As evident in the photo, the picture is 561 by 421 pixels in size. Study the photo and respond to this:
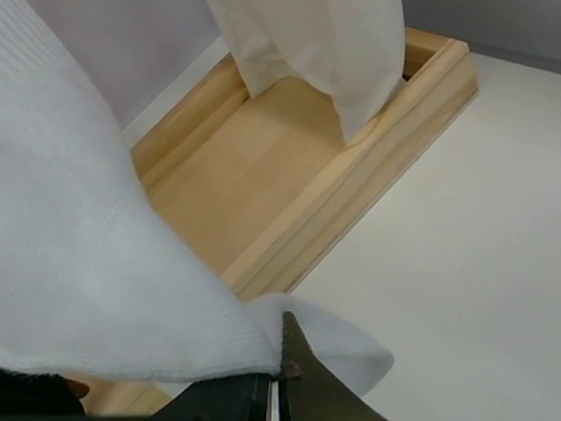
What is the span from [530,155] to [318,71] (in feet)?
0.626

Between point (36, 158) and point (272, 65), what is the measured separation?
46.3 centimetres

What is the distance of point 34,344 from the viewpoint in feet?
0.328

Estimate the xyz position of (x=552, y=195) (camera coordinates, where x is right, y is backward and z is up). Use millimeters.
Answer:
(181, -362, 10)

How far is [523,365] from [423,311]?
70 millimetres

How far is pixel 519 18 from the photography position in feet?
1.511

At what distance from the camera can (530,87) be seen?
1.406 feet

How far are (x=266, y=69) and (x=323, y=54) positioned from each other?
0.101 m

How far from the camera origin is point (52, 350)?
10.0 centimetres

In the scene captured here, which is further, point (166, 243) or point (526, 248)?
point (526, 248)

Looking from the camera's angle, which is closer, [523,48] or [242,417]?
[242,417]

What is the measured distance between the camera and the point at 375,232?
0.411 meters

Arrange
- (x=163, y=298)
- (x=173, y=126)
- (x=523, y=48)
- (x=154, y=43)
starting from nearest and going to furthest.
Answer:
1. (x=163, y=298)
2. (x=523, y=48)
3. (x=173, y=126)
4. (x=154, y=43)

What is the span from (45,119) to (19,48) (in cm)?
1.6

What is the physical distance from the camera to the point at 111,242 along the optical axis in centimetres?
11.1

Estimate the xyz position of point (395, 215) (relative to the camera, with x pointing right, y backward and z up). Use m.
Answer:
(0.088, -0.412, -0.005)

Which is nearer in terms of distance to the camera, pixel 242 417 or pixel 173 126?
pixel 242 417

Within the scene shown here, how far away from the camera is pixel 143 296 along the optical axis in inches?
4.20

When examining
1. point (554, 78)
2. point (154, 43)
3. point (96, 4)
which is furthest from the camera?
point (154, 43)

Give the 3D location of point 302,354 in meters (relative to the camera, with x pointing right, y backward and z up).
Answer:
(0.005, -0.109, -0.030)

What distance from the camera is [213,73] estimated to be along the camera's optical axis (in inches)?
21.89

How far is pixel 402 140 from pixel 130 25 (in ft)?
1.343

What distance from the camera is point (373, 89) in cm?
39.7
